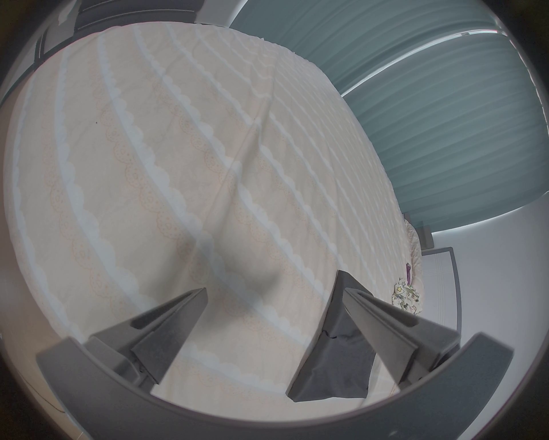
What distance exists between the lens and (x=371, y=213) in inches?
17.49

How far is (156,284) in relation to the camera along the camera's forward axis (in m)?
0.095

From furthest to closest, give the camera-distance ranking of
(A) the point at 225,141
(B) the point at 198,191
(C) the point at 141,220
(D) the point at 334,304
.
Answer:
(D) the point at 334,304 > (A) the point at 225,141 > (B) the point at 198,191 > (C) the point at 141,220

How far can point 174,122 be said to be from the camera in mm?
128

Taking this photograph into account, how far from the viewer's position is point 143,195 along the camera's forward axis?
0.101 m

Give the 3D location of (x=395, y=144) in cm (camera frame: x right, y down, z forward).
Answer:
(112.2, -70.2, 103.2)

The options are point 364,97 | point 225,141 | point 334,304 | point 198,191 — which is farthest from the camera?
point 364,97

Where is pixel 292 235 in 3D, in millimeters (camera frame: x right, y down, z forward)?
(26, 21, 200)

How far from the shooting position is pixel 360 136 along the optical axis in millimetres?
697

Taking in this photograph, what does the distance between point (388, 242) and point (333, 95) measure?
31.92 inches

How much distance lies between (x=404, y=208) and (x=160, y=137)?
203.8cm

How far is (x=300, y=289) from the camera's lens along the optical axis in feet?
0.613

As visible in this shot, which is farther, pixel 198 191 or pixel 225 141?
pixel 225 141

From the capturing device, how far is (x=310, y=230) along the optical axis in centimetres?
22.6

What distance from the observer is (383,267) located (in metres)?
0.429

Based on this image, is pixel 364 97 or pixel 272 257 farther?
pixel 364 97

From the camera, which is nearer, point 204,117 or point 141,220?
point 141,220

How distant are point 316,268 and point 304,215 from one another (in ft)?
0.272

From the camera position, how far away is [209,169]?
0.477ft

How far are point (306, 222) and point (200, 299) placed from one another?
177 millimetres

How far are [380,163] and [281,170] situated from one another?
1.076 metres

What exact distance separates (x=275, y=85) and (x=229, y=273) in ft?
1.318

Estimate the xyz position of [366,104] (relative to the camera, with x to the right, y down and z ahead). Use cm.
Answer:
(81.3, -102.5, 96.3)
